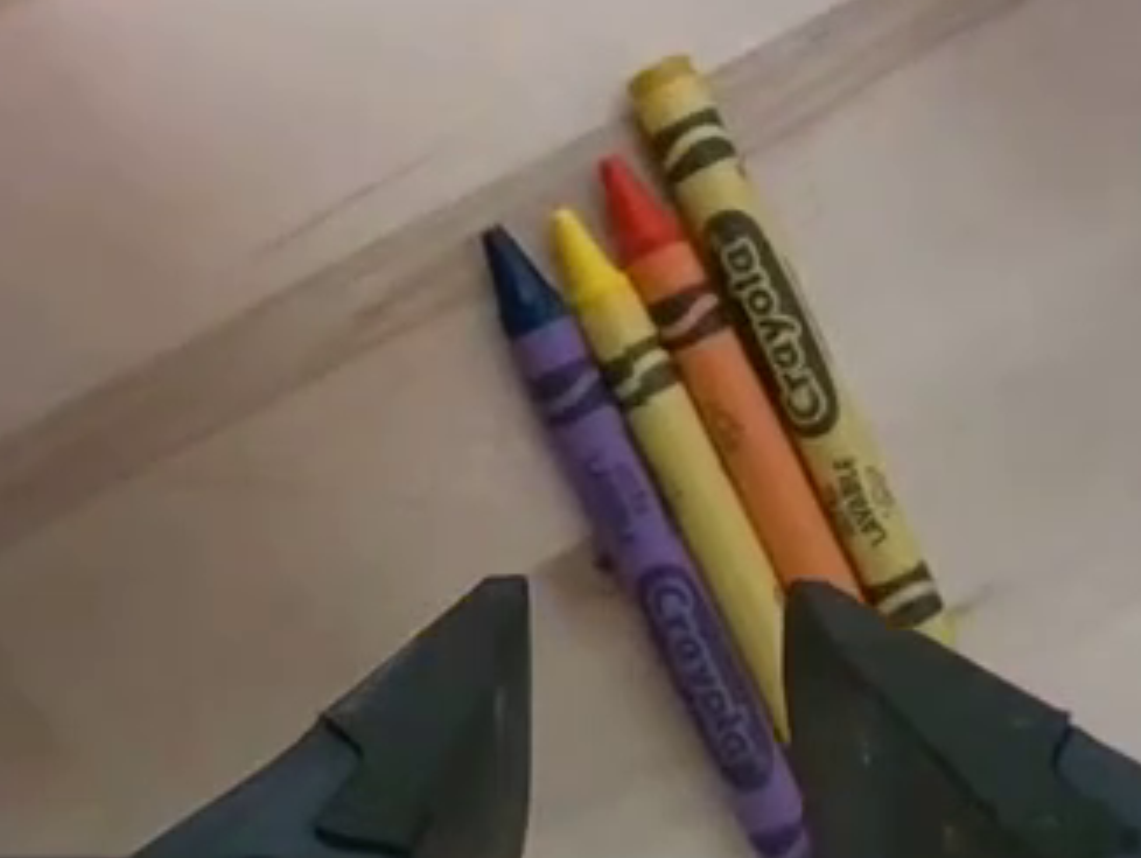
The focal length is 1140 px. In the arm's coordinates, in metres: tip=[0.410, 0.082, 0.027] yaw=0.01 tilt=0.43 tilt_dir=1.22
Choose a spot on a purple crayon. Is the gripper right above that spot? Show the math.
Purple crayon: pixel (600, 457)
Going straight down, the gripper lands at: (603, 599)
Error right in the picture ≈ -0.001 m
Error up in the picture ≈ 0.017 m
Picture right, in the arm's axes = (cos(yaw), sin(yaw)) = (cos(0.01), sin(0.01)) = (1.000, 0.010)
Picture up, in the arm's axes = (-sin(yaw), cos(yaw)) = (-0.010, 1.000)
Move = error right * picture right + error up * picture up = -0.001 * (1.000, 0.010) + 0.017 * (-0.010, 1.000) = (-0.001, 0.017) m
New position = tip + move = (0.410, 0.082) + (-0.001, 0.017) = (0.409, 0.099) m
Length of the move = sqrt((-0.001)^2 + 0.017^2) = 0.017 m
Lined up (within 0.02 m)? 0.017 < 0.02, so yes
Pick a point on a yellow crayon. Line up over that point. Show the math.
Yellow crayon: pixel (670, 92)
Going straight down, the gripper lands at: (603, 599)
Error right in the picture ≈ 0.008 m
Error up in the picture ≈ 0.061 m
Picture right, in the arm's axes = (cos(yaw), sin(yaw)) = (cos(0.01), sin(0.01)) = (1.000, 0.010)
Picture up, in the arm's axes = (-sin(yaw), cos(yaw)) = (-0.010, 1.000)
Move = error right * picture right + error up * picture up = 0.008 * (1.000, 0.010) + 0.061 * (-0.010, 1.000) = (0.007, 0.061) m
New position = tip + move = (0.410, 0.082) + (0.007, 0.061) = (0.417, 0.143) m
Length of the move = sqrt(0.007^2 + 0.061^2) = 0.061 m
Lined up already (within 0.02 m)? 0.061 >= 0.02, so no
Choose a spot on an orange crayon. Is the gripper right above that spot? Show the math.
Orange crayon: pixel (663, 264)
Going straight down, the gripper lands at: (603, 599)
Error right in the picture ≈ 0.006 m
Error up in the picture ≈ 0.040 m
Picture right, in the arm's axes = (cos(yaw), sin(yaw)) = (cos(0.01), sin(0.01)) = (1.000, 0.010)
Picture up, in the arm's axes = (-sin(yaw), cos(yaw)) = (-0.010, 1.000)
Move = error right * picture right + error up * picture up = 0.006 * (1.000, 0.010) + 0.040 * (-0.010, 1.000) = (0.006, 0.040) m
New position = tip + move = (0.410, 0.082) + (0.006, 0.040) = (0.416, 0.122) m
Length of the move = sqrt(0.006^2 + 0.040^2) = 0.040 m
Lined up (within 0.02 m)? 0.040 >= 0.02, so no
